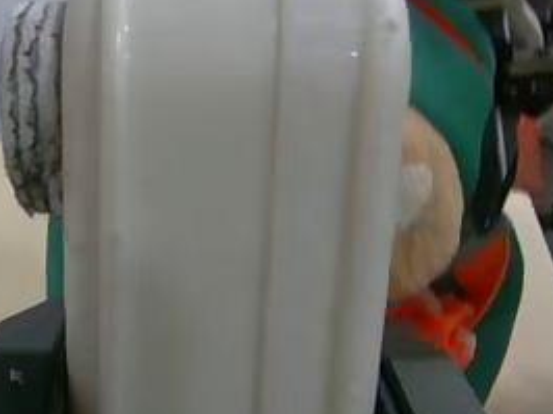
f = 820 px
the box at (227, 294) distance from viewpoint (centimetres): 6.5
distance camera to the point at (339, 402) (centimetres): 6.6
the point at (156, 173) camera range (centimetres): 6.5
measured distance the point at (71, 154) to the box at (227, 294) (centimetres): 1.7
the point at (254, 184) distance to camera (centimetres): 6.5
